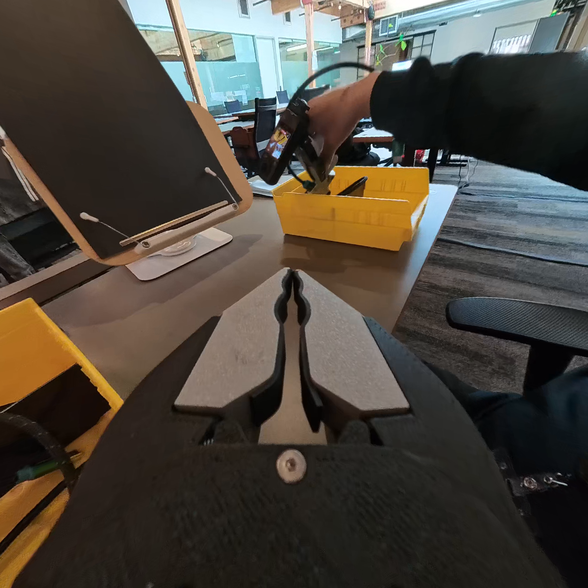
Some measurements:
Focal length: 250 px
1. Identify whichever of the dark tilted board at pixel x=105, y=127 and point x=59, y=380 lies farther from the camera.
dark tilted board at pixel x=105, y=127
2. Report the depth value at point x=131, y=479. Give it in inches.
2.0
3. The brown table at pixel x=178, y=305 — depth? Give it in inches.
16.8
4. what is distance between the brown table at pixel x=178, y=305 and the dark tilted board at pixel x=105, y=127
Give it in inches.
12.5
